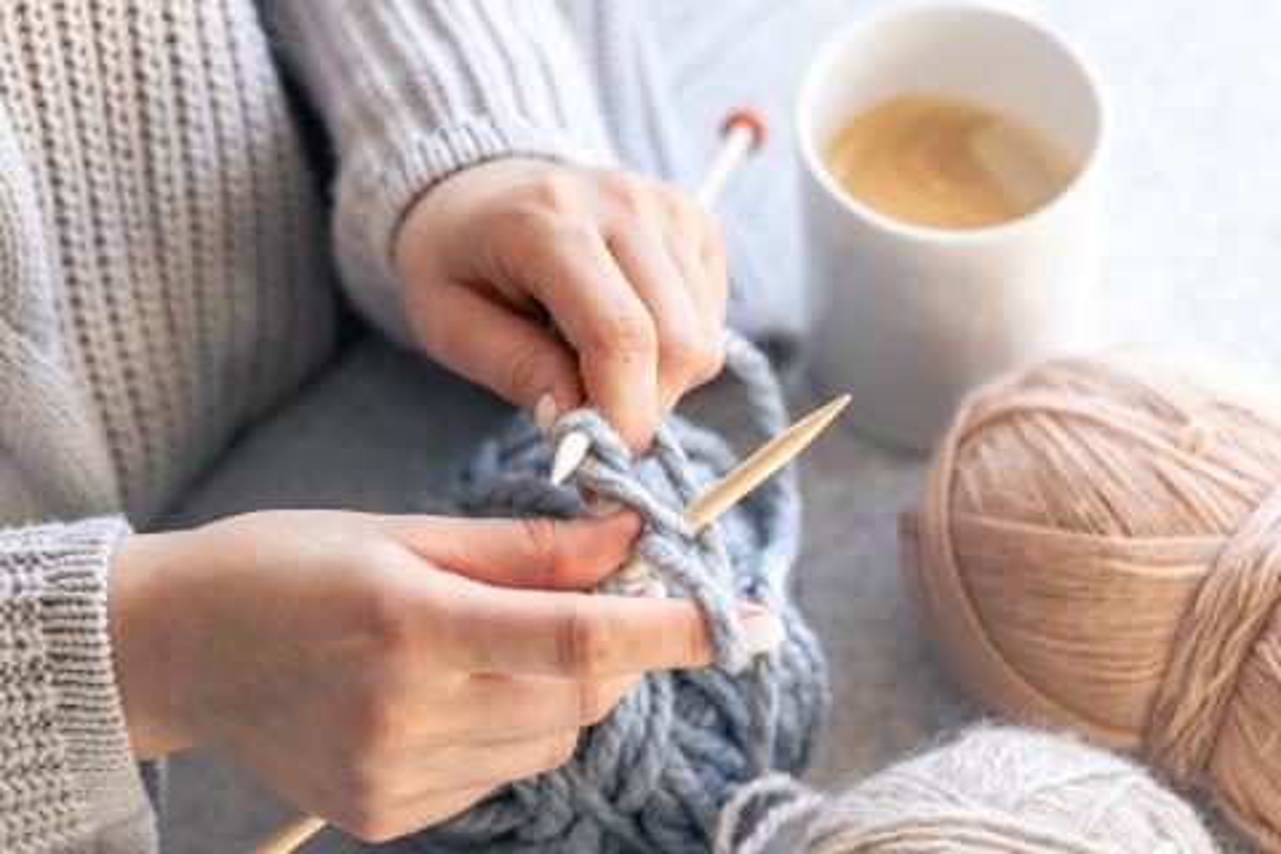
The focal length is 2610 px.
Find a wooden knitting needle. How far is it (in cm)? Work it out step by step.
Position in the image: (708, 193)
Opposite edges: (553, 484), (753, 110)
Apparent size = sqrt((753 - 553)**2 + (484 - 110)**2) = 424 px
Real size ~ 11.5 cm
Depth = focal length * real size / apparent size = 2610 * 11.5 / 424 = 70.8 cm
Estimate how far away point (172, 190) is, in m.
0.659
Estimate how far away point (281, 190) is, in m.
0.688
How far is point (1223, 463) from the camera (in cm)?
63.2
